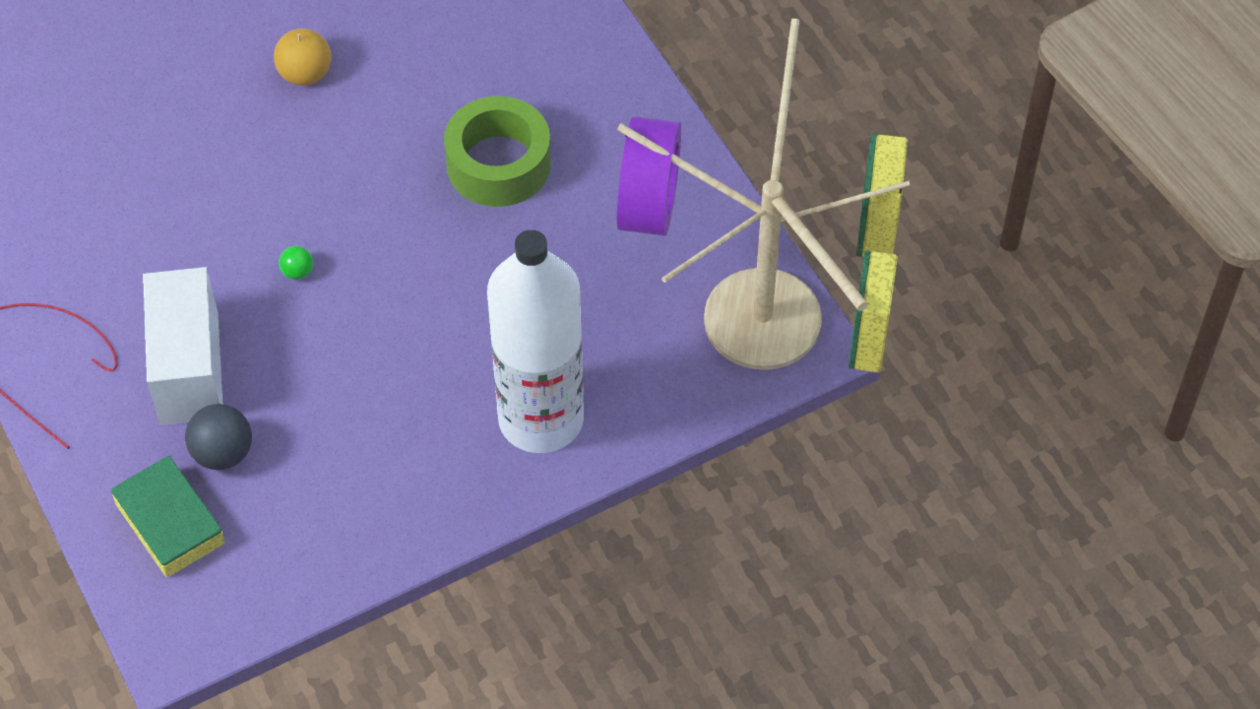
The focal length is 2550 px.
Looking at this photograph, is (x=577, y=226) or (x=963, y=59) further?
(x=963, y=59)

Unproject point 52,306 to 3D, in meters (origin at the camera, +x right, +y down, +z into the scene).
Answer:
(-0.608, -0.050, 2.687)

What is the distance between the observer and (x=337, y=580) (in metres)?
2.518

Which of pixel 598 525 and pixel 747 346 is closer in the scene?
pixel 747 346

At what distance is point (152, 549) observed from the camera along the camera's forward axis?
8.211ft

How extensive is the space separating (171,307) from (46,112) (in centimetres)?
37.4

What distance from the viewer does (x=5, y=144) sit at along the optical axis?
280.5cm

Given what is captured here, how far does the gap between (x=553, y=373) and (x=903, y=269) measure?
1.320 meters

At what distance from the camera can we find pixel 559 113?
2827 millimetres

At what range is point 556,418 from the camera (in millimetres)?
2544

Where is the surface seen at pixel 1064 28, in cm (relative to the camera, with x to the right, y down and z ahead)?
(57.0, -42.8, 334.6)

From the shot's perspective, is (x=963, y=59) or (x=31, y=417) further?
(x=963, y=59)

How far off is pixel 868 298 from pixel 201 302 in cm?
68.7

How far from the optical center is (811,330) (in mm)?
2658

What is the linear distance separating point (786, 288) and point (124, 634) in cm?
76.8

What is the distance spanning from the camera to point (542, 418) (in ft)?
8.323

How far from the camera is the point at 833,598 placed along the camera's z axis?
11.199 ft

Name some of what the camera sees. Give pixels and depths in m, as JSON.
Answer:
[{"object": "box", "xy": [181, 344], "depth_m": 2.563}, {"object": "sponge", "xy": [874, 311], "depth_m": 2.392}]
